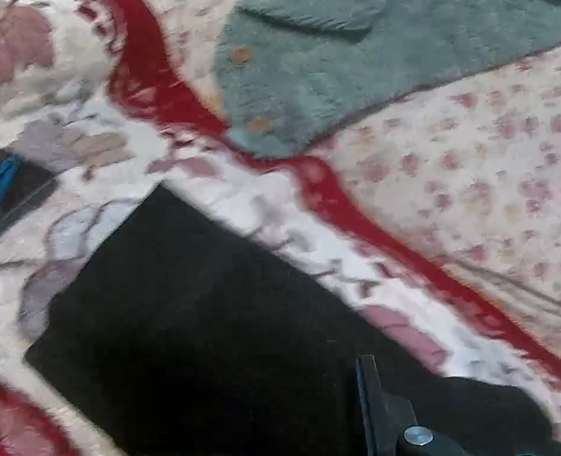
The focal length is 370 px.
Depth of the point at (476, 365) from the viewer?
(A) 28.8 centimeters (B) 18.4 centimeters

A

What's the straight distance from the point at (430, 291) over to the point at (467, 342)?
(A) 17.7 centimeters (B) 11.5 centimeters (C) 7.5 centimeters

C

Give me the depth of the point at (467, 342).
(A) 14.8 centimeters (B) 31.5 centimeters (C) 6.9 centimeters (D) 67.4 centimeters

B

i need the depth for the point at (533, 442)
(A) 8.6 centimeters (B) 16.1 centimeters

B

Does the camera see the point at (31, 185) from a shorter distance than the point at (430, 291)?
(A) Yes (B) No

A

